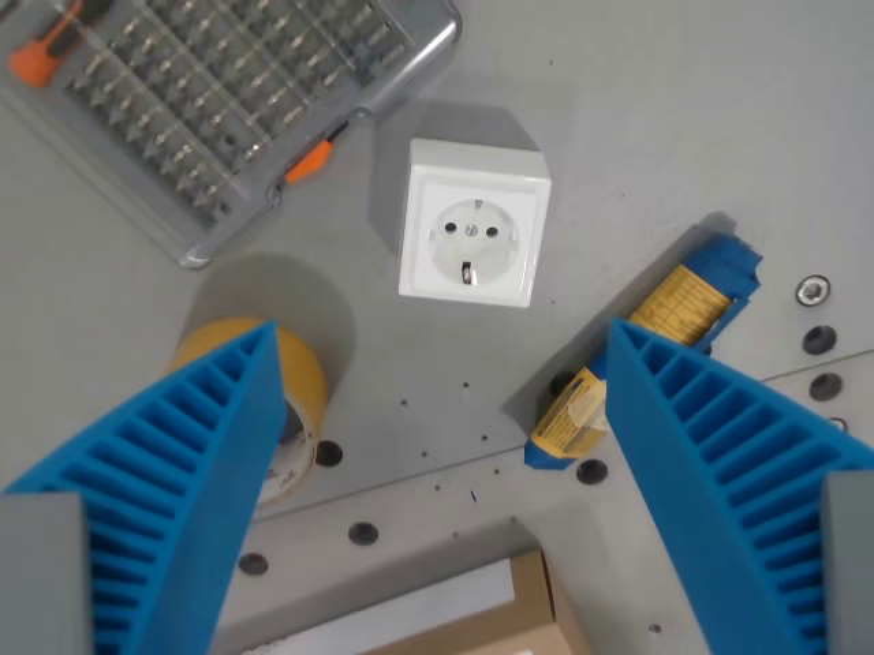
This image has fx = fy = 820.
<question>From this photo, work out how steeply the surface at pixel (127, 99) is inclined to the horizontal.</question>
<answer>3°.</answer>
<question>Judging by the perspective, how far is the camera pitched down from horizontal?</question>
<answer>64°.</answer>
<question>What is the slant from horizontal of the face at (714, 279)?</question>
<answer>44°.</answer>
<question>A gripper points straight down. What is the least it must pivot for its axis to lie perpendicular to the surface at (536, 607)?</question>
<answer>90°.</answer>
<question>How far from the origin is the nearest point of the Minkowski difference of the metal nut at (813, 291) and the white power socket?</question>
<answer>15.0 centimeters.</answer>
